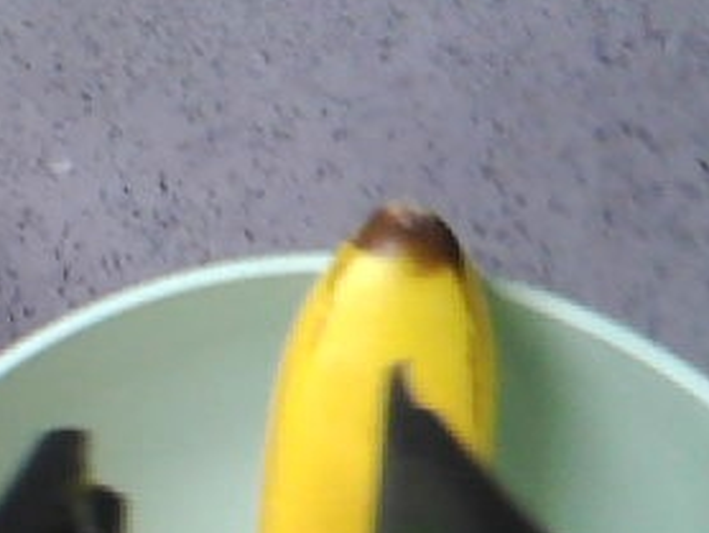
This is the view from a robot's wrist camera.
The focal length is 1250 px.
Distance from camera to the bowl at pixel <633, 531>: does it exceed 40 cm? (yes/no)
No.
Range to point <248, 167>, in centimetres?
35.7 cm.
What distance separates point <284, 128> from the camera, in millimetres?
360 mm.
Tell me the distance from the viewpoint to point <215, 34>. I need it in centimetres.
38.0 cm.
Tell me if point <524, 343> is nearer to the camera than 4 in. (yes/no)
No.
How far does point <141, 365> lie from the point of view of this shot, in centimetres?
24.4 cm.
